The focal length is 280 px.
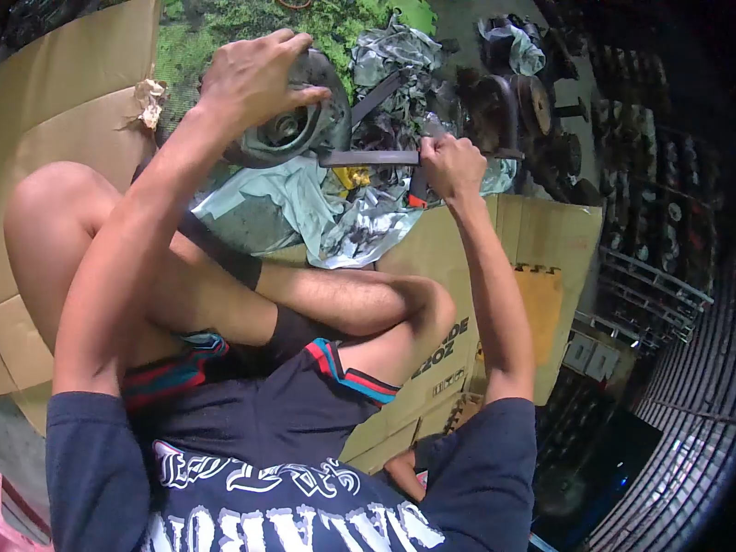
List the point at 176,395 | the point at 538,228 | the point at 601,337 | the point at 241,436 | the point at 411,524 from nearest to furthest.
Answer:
the point at 411,524 < the point at 176,395 < the point at 241,436 < the point at 538,228 < the point at 601,337

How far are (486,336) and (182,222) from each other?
43.5 centimetres

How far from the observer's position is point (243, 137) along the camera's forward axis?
0.27m

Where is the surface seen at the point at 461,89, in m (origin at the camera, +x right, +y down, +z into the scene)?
(0.238, -0.445, 0.549)

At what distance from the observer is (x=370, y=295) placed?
0.46 m

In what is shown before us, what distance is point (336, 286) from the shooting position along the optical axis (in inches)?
17.61

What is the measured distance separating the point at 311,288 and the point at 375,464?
829mm

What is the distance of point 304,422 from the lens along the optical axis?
0.37 metres

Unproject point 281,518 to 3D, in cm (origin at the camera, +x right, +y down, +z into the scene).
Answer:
(-7.0, 21.6, 17.4)

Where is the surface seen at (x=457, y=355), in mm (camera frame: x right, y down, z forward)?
(319, 277, 937)

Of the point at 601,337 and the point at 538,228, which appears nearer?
the point at 538,228

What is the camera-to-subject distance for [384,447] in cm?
86.7

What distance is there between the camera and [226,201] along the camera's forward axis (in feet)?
1.27

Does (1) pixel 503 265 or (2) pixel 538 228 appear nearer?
(1) pixel 503 265

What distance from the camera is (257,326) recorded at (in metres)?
0.38

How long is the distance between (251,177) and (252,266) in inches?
5.36

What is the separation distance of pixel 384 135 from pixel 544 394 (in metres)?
1.16

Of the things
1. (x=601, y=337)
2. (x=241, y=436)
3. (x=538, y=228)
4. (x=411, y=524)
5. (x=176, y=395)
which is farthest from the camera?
(x=601, y=337)

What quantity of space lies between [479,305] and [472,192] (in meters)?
0.16

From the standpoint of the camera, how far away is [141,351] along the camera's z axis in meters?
0.21

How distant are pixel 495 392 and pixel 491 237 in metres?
0.20

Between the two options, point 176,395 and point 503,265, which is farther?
point 503,265

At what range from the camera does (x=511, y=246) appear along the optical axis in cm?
81.0
